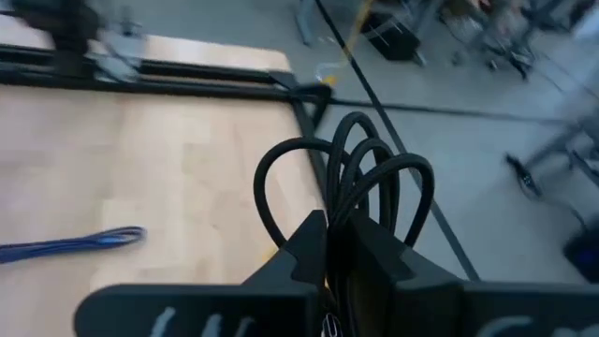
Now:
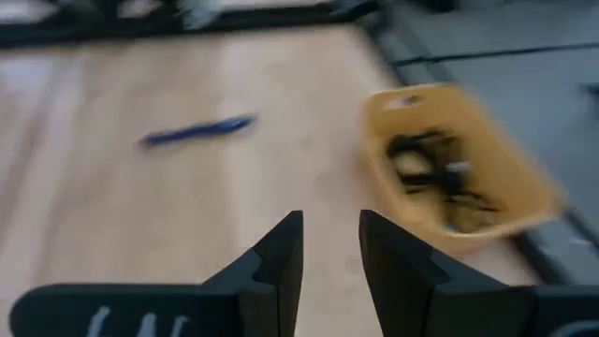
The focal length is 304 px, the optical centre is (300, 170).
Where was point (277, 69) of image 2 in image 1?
[192, 156]
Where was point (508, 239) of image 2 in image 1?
out of view
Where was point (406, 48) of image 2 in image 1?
[360, 89]
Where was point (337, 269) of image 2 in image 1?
out of view
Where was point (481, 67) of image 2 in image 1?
[424, 121]
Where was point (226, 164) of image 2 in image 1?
hidden
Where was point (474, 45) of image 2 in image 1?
[422, 98]
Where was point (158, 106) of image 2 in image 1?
[20, 197]
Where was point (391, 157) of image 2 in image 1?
hidden
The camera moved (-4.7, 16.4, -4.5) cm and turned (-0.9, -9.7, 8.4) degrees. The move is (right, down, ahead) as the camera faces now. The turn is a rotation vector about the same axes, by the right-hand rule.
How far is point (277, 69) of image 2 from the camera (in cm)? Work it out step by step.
Same point in image 1: (192, 156)
Lens distortion: small
Corrected for the turn = (192, 156) rotated by (0.9, 9.7, -8.4) degrees = (246, 164)
Parallax in y = 164 − 69 = 95 px
Pixels from centre = 164 − 170 = -6 px
Depth = (focal length × move down − pixels from centre × move ahead) ÷ parallax = (304 × 16.4 − (-6) × (-4.5)) ÷ 95 = (4985.6 − 27) ÷ 95 = 4958.6 ÷ 95 = 52.2 cm
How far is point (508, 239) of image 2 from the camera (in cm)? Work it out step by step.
Same point in image 1: out of view, so can't triangulate
Depth ≈ 34.1 cm
